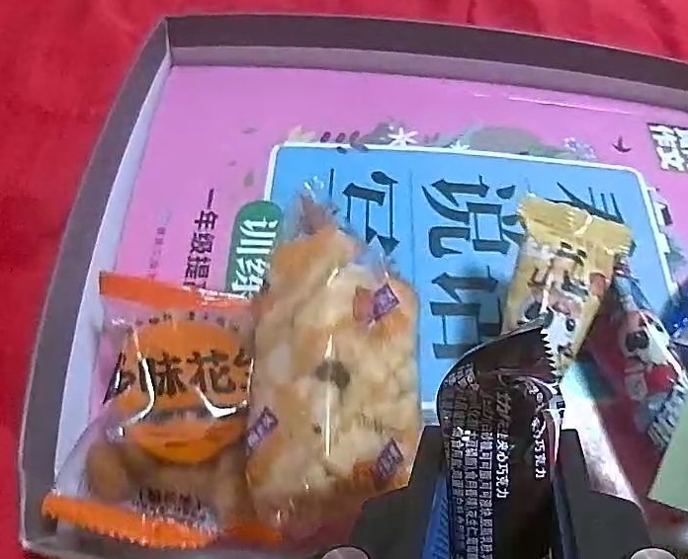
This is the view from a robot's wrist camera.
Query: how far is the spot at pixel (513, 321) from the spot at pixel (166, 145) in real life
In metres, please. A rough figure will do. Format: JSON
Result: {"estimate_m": 0.17}
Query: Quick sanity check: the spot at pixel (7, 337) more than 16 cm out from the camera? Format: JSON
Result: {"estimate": true}
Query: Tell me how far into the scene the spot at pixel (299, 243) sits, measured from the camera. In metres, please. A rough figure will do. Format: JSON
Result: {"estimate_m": 0.18}
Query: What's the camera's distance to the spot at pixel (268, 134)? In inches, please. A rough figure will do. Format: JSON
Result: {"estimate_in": 10}
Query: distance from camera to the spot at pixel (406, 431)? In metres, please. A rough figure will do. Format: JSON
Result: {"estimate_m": 0.17}
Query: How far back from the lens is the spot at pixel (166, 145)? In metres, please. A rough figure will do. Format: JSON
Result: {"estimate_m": 0.25}
